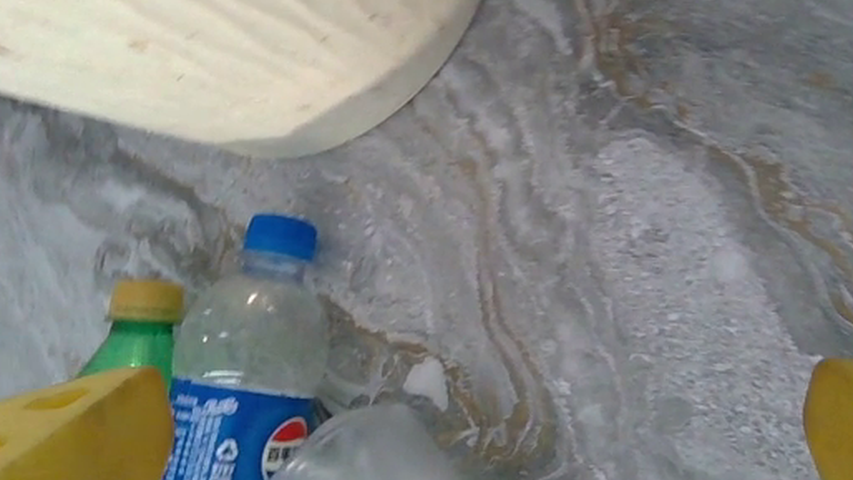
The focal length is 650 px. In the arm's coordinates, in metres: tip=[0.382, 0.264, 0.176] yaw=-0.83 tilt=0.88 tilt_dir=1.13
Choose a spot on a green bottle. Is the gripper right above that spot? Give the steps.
Green bottle: at (125, 347)
Going straight down, the gripper lands at: (672, 386)
Offset right in the picture ≈ -0.223 m
Offset up in the picture ≈ 0.018 m
Picture right, in the arm's axes = (cos(yaw), sin(yaw)) = (cos(-0.83), sin(-0.83)) = (0.675, -0.738)
Picture up, in the arm's axes = (-sin(yaw), cos(yaw)) = (0.738, 0.675)
Move = offset right × picture right + offset up × picture up = -0.223 × (0.675, -0.738) + 0.018 × (0.738, 0.675) = (-0.137, 0.177) m
Goal = tip + move = (0.382, 0.264) + (-0.137, 0.177) = (0.245, 0.441) m
Distance to move = √((-0.137)² + 0.177²) = 0.224 m
Lined up (within 0.02 m)? 0.224 ≥ 0.02, so no
